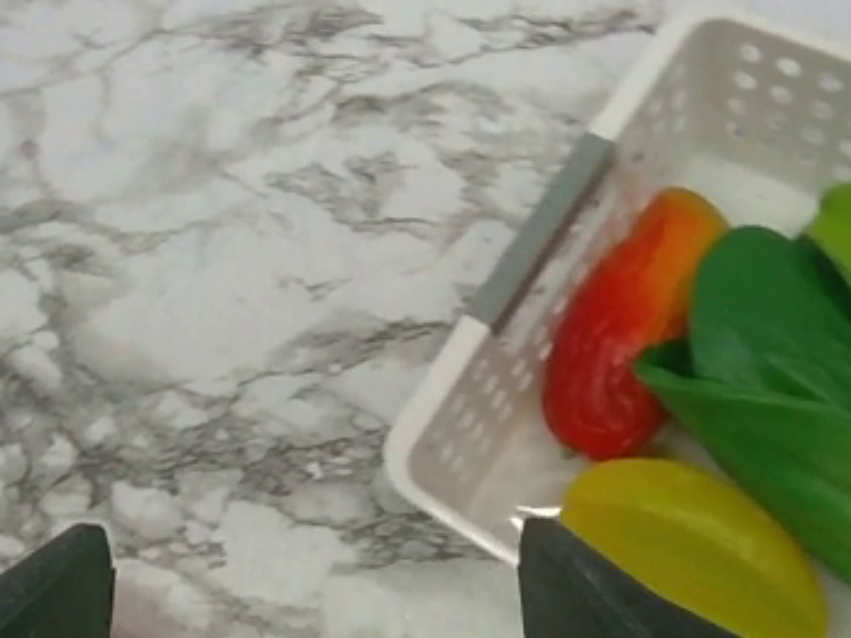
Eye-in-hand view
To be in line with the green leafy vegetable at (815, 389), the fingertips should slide 15.1 cm right.
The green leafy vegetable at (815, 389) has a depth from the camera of 29.6 cm.
